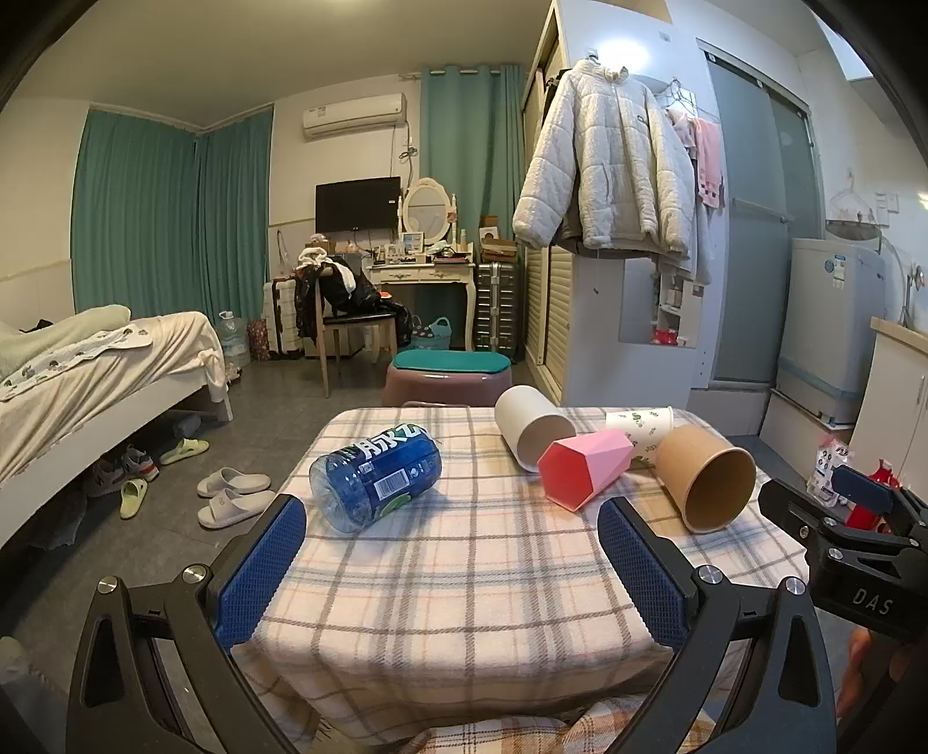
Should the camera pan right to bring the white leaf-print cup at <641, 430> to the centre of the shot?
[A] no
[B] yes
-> [B]
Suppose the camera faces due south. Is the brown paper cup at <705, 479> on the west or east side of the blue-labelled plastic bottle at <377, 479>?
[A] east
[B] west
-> [B]
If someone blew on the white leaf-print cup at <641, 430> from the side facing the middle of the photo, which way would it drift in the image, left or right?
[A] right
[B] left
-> [A]
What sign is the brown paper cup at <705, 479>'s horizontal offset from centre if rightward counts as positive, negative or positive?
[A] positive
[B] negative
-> [A]
